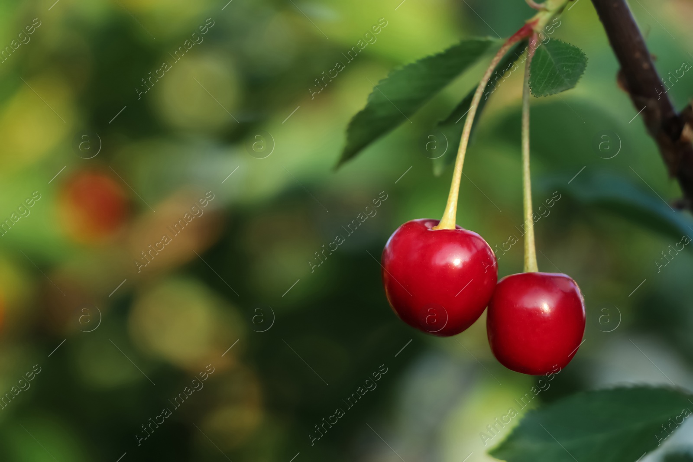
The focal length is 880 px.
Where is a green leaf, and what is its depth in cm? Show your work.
Location: (408, 92)
Edge pixels: (338, 164), (481, 38)
Size in pixels = sqrt((481 - 338)**2 + (164 - 38)**2) = 191 px
True size ~ 3.8 cm
Distance = focal length * true size / size in pixels = 880 * 3.8 / 191 = 17.5 cm
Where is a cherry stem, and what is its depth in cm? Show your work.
Location: (526, 163)
Edge pixels: (528, 271), (532, 34)
Size in pixels = sqrt((532 - 528)**2 + (271 - 34)**2) = 237 px
True size ~ 4.5 cm
Distance = focal length * true size / size in pixels = 880 * 4.5 / 237 = 16.7 cm
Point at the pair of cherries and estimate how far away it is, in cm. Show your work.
Location: (472, 285)
Edge pixels: (383, 250), (580, 342)
Size in pixels = sqrt((580 - 383)**2 + (342 - 250)**2) = 217 px
True size ~ 4.0 cm
Distance = focal length * true size / size in pixels = 880 * 4.0 / 217 = 16.2 cm
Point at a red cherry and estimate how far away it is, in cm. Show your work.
Location: (437, 276)
Edge pixels: (390, 238), (483, 310)
Size in pixels = sqrt((483 - 390)**2 + (310 - 238)**2) = 118 px
True size ~ 2.1 cm
Distance = focal length * true size / size in pixels = 880 * 2.1 / 118 = 15.7 cm
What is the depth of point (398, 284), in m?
0.160
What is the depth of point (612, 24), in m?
0.162
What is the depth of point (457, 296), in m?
0.156
